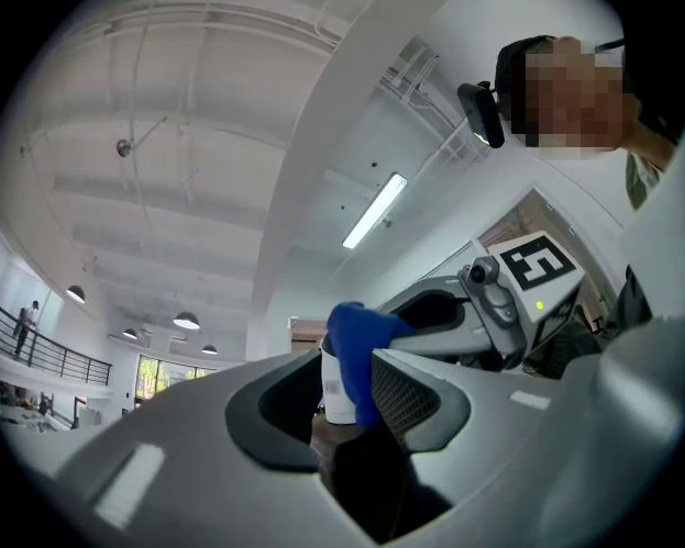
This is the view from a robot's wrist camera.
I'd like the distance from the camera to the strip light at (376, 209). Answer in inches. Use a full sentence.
In camera coordinates, the strip light at (376, 209) has a depth of 73.5 in.
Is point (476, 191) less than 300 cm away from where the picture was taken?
Yep
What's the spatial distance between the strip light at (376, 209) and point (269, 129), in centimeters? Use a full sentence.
From the strip light at (376, 209) to point (269, 129) it is 161.4 cm.
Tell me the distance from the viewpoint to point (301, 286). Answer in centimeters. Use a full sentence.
From the lens, point (301, 286) is about 310.7 cm away.
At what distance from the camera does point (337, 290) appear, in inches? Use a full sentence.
The range from the camera to point (337, 290) is 135.4 in.
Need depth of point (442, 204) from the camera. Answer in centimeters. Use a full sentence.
Measured from the camera, point (442, 204) is 209.5 cm away.
